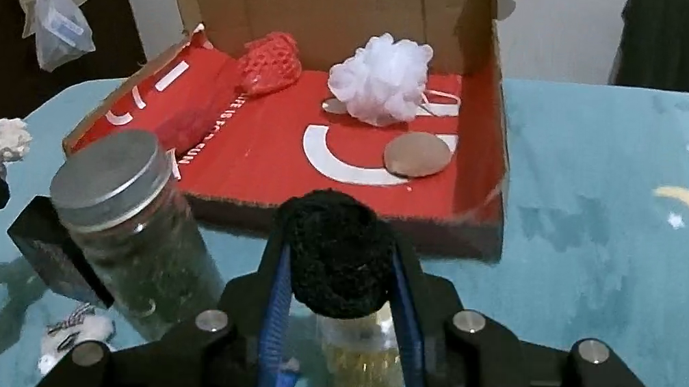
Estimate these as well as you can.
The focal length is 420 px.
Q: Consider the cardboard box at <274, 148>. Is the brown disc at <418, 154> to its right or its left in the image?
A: right
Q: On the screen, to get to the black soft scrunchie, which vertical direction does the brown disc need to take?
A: down
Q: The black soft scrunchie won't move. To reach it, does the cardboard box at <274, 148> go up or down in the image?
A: down
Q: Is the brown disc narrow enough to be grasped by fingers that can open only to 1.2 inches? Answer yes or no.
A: No.
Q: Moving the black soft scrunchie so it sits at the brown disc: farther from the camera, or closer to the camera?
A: farther
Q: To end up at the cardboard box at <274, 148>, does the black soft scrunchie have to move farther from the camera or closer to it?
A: farther
